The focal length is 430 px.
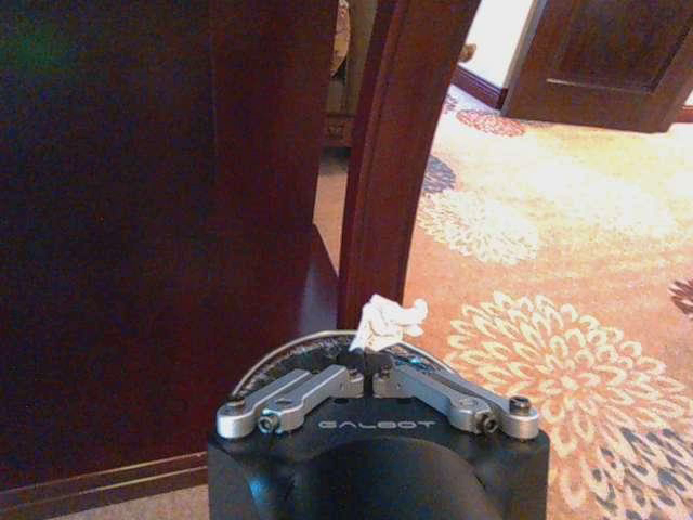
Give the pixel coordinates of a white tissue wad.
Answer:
[390, 319]

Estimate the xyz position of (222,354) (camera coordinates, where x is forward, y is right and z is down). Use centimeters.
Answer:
(58.7, -16.6, 12.9)

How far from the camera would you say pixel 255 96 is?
653 millimetres

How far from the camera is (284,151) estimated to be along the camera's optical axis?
0.720 metres

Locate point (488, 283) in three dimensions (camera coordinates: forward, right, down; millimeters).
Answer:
(906, 312, 45)

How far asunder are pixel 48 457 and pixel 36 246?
35.2 centimetres

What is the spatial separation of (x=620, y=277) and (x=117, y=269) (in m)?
1.065

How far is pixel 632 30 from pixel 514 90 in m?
0.494

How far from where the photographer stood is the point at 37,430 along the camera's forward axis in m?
0.474

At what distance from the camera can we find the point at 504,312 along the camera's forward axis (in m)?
0.839

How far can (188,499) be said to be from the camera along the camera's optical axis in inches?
19.78

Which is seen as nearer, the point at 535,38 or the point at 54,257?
the point at 54,257

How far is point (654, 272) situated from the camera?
1.031m

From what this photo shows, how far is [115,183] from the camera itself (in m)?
0.651

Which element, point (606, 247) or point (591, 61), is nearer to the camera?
point (606, 247)

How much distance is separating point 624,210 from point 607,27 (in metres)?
0.891

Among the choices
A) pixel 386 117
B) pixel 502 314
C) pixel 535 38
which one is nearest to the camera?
pixel 386 117

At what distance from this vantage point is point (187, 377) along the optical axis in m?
0.553
